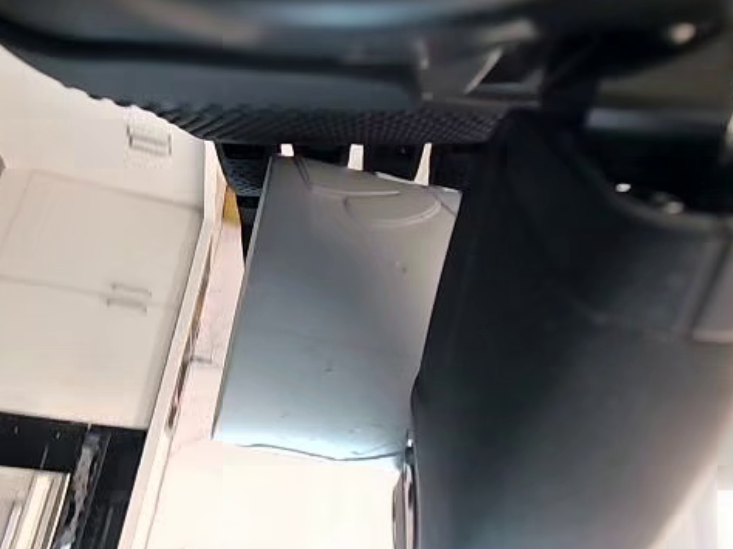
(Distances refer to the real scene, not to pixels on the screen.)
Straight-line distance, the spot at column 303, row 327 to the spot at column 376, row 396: 0.7 in.
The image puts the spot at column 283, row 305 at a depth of 3.5 in.
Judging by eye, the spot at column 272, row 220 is 3.6 in from the camera.
